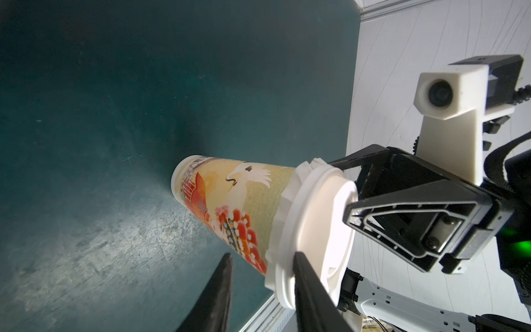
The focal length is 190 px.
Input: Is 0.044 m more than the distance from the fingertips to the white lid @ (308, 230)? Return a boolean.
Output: true
